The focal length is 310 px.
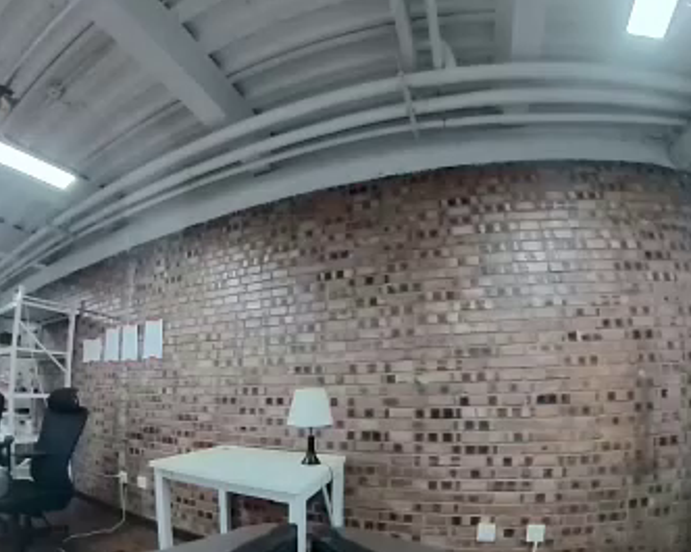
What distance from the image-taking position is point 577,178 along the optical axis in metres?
1.581

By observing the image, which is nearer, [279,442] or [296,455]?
[296,455]

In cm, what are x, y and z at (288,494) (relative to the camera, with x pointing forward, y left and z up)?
(87.7, 18.7, -74.0)

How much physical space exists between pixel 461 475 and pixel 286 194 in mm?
1878

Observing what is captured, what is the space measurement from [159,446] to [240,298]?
3.992ft

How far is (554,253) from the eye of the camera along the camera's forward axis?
1.486m

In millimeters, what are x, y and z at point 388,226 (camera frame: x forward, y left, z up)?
(1770, -233, 276)

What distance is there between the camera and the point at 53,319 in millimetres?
2570

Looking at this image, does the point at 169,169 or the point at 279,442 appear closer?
the point at 279,442

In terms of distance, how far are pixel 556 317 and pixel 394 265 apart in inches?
33.24

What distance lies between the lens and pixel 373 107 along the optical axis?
78.08 inches

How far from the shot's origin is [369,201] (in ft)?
6.077

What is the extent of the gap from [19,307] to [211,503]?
2.359 meters

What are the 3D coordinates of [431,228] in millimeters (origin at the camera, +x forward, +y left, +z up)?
(1700, -456, 261)

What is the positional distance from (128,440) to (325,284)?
193.2cm

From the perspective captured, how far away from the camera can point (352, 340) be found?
160.7 cm

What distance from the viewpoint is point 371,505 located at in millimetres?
1281

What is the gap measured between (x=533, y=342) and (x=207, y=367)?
6.071 ft

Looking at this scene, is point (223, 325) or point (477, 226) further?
point (223, 325)

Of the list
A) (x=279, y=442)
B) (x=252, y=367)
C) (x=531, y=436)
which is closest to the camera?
(x=531, y=436)

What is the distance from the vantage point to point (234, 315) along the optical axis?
6.084ft

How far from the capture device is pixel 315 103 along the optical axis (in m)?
1.555

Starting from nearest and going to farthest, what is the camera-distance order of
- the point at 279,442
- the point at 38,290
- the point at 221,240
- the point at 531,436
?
the point at 531,436 < the point at 279,442 < the point at 221,240 < the point at 38,290
